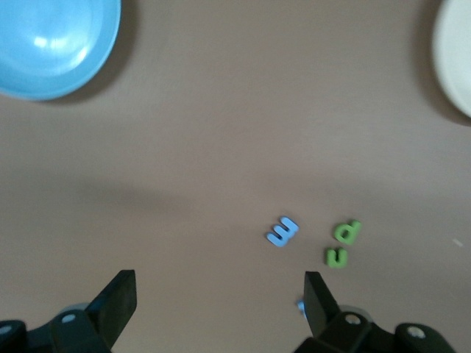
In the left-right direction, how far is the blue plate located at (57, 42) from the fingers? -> left: 19.0 cm
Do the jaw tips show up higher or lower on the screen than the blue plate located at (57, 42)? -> lower
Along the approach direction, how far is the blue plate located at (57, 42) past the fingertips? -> 16.8 cm
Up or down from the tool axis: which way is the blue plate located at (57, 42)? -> up
